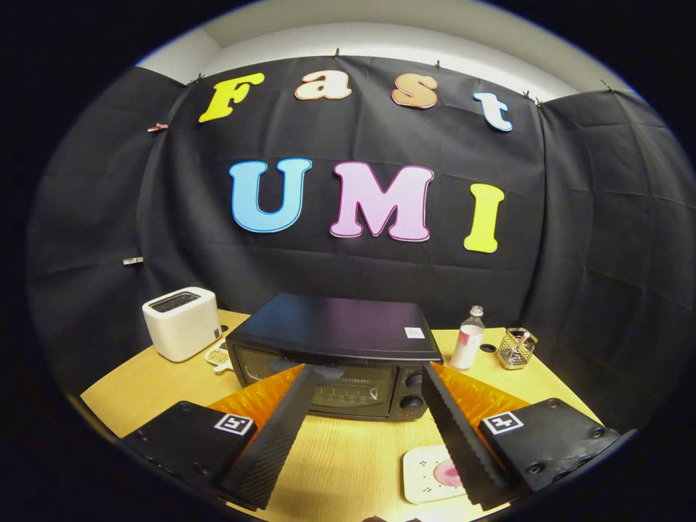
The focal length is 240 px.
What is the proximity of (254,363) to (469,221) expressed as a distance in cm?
86.4

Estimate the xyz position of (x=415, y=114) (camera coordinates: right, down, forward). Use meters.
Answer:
(0.246, -0.667, 0.739)

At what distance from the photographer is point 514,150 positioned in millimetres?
749

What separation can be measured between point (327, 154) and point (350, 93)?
0.343 meters

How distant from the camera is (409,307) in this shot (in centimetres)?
47.7

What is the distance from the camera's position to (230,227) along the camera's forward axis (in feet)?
2.798

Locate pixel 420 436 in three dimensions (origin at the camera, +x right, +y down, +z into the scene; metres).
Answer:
(0.120, 0.359, 0.294)

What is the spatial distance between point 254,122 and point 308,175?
0.398 meters

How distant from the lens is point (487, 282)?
33.57 inches

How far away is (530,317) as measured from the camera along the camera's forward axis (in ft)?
2.799

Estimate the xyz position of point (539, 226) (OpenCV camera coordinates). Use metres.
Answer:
(0.854, -0.193, 0.807)

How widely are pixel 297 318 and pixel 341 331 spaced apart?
0.291 ft

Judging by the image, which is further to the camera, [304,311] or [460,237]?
[460,237]

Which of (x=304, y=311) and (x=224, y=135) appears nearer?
(x=304, y=311)

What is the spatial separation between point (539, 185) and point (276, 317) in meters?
1.186

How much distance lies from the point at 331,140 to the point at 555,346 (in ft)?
4.649

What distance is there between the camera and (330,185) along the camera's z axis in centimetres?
80.9

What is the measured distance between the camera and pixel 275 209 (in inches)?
32.76

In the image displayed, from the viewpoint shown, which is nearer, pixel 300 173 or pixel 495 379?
pixel 495 379

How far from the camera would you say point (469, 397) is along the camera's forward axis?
0.085 meters

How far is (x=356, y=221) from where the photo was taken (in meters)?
0.828
